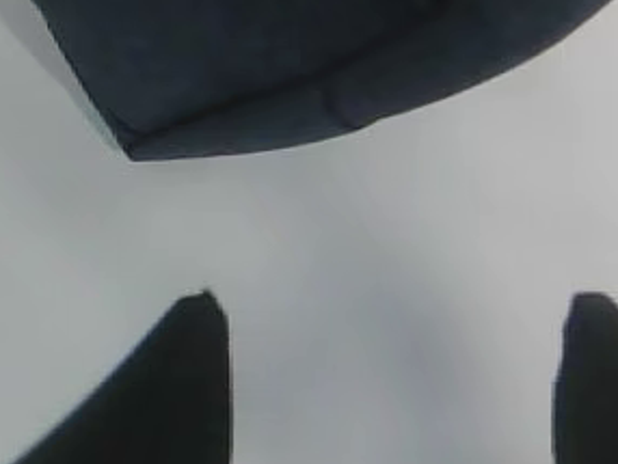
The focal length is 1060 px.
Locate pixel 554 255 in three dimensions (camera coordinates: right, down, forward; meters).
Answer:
(0.057, 0.006, 0.246)

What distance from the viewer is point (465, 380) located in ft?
0.783

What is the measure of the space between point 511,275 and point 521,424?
1.28 inches

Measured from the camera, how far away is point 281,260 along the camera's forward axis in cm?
23.0

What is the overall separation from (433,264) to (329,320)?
0.027 m

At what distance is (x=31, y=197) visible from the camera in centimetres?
21.8

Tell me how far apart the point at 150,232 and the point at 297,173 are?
0.033 m

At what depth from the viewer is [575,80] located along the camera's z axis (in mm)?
252

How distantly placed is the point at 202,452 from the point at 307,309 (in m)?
0.126

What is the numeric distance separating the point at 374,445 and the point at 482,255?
0.048 m

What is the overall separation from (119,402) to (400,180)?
149mm

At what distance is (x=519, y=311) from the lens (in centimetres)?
24.3

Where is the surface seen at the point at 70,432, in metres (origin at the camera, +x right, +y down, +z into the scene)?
(-0.019, 0.016, 0.092)

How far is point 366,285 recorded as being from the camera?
234mm

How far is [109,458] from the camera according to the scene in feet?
0.287

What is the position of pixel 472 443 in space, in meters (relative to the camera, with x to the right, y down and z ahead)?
(0.036, 0.046, 0.238)

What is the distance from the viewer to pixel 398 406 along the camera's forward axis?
23.4 centimetres

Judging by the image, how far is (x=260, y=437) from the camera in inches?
8.88
